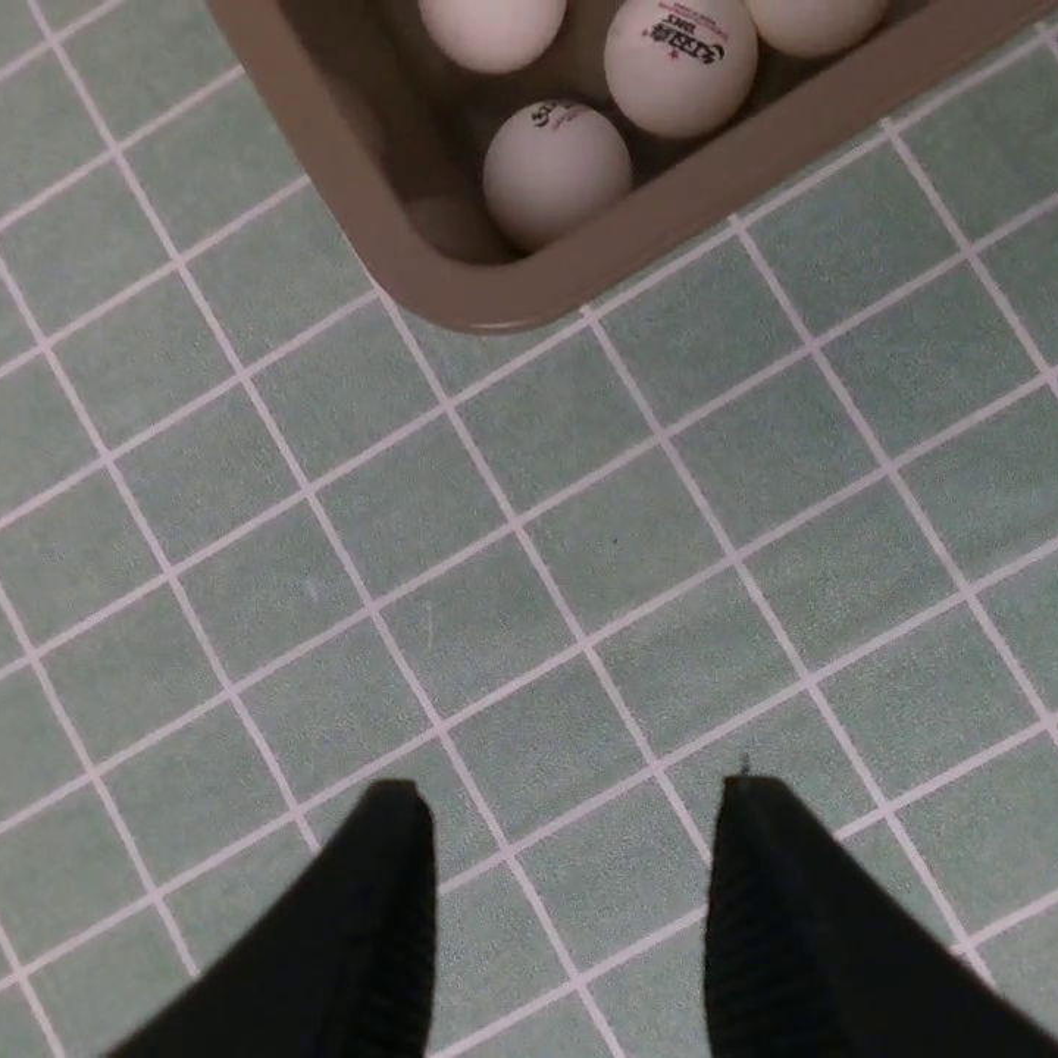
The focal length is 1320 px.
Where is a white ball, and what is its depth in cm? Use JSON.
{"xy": [557, 163], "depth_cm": 33.8}
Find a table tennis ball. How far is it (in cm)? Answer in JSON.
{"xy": [506, 46], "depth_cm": 35.4}
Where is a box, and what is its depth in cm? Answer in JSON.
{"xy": [388, 115], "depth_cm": 32.8}
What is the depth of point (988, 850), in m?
0.350
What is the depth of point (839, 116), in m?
0.276
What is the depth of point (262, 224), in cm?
38.9
